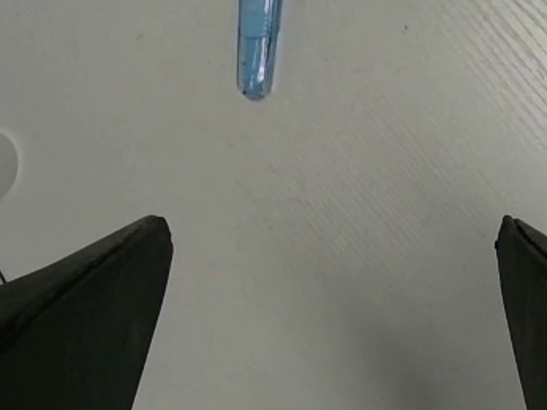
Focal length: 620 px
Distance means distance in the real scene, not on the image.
Q: How much is the distance from the spot at pixel 101,78 to the spot at pixel 354,203?
A: Roughly 207 millimetres.
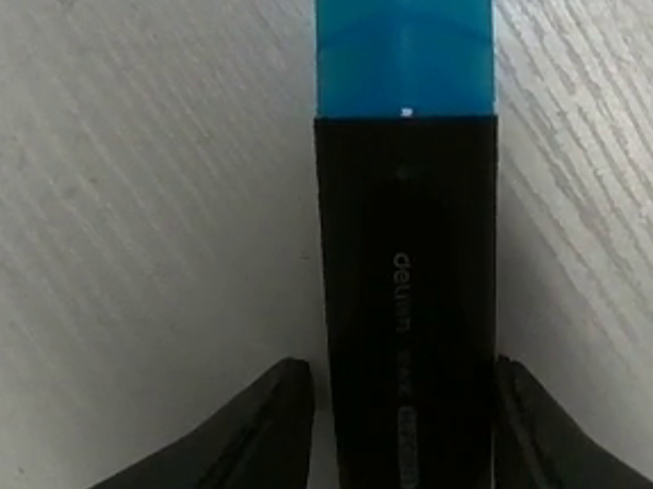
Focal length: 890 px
Q: How much is the distance from the spot at pixel 569,317 to the spot at pixel 78,431?
A: Roughly 86 millimetres.
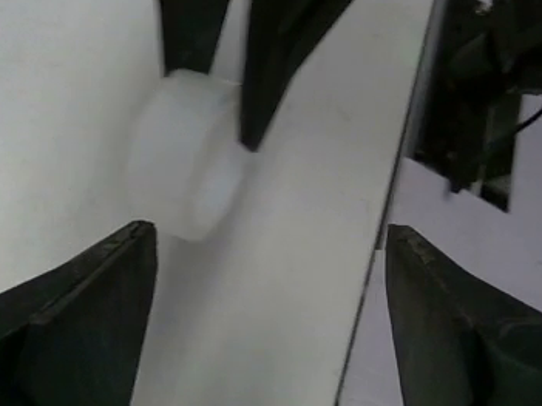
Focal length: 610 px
Q: How much is the distance from the spot at pixel 159,278 to the spot at pixel 209,59?
A: Roughly 245 millimetres.
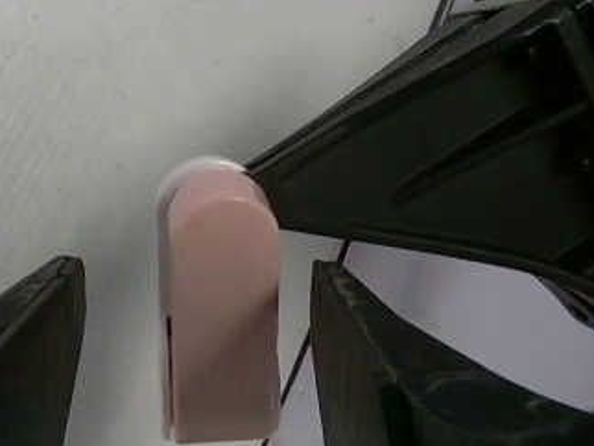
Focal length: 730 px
Q: How much is the distance from the spot at pixel 148,15 to the spot at pixel 189,32?
A: Roughly 21 millimetres.
